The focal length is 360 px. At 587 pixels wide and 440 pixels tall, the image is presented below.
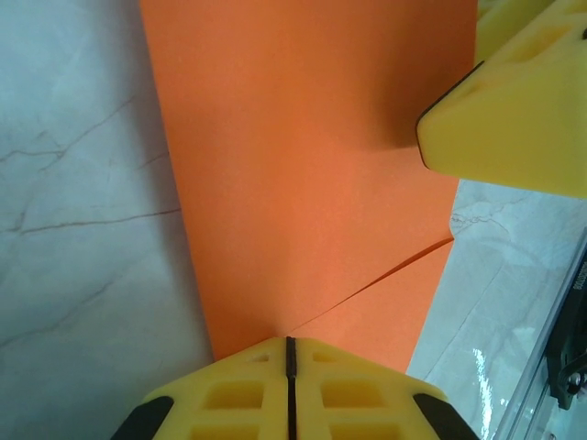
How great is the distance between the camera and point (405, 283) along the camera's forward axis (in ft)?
0.426

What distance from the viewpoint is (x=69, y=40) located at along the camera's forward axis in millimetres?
61

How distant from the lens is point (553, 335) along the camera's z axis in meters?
0.282

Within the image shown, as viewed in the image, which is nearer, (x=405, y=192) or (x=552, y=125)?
(x=552, y=125)

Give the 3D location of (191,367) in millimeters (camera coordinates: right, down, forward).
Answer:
(-21, 32, 79)

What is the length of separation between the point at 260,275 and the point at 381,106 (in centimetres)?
6.1

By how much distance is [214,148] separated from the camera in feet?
0.252

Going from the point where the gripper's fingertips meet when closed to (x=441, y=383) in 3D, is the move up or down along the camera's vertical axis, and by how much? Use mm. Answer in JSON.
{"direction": "down", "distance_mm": 38}

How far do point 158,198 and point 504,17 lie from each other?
0.108 meters

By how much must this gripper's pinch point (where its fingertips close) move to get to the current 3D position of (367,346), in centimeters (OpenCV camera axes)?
(2.5, 0.6, 2.6)

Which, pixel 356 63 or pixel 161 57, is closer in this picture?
pixel 161 57

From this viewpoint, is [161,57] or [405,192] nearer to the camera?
[161,57]

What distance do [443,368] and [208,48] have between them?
6.30 inches

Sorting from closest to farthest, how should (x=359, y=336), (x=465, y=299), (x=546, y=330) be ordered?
(x=359, y=336) → (x=465, y=299) → (x=546, y=330)

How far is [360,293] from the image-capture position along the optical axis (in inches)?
4.47

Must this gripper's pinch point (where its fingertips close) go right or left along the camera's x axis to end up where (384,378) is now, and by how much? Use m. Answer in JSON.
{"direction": "right", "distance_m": 0.018}

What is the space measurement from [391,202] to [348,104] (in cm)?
3.6

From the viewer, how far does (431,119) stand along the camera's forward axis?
88mm

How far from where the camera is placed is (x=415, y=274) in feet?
0.438

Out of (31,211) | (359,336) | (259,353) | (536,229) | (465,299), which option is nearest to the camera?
(31,211)

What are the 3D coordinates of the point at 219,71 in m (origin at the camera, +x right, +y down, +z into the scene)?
(-0.014, -0.032, 0.075)

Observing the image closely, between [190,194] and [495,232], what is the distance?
178 millimetres

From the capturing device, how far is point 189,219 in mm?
76

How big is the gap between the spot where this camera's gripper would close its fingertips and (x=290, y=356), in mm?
17

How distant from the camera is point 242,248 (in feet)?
0.275

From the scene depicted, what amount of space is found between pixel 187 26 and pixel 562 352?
33.8cm

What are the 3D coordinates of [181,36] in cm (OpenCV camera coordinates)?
(-2.1, -3.6, 7.0)
